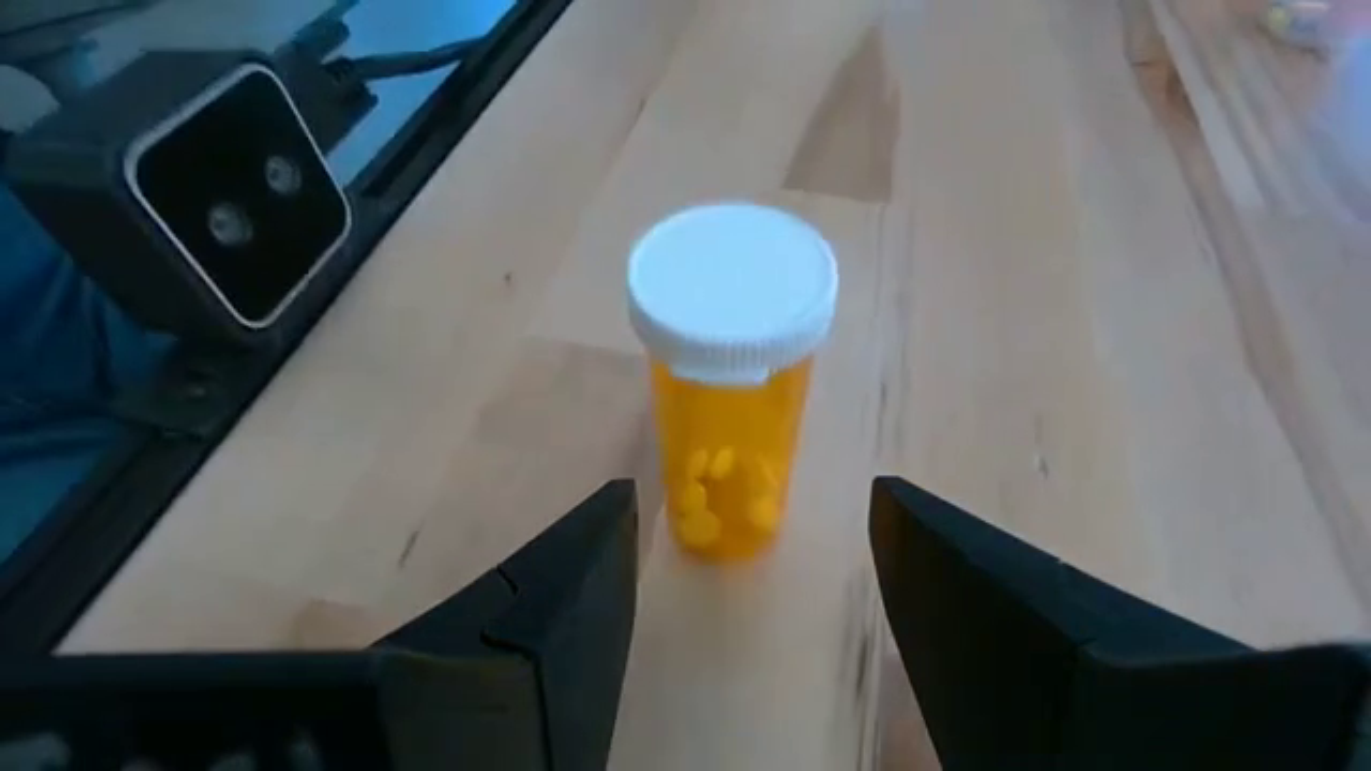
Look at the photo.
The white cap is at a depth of 9 cm.
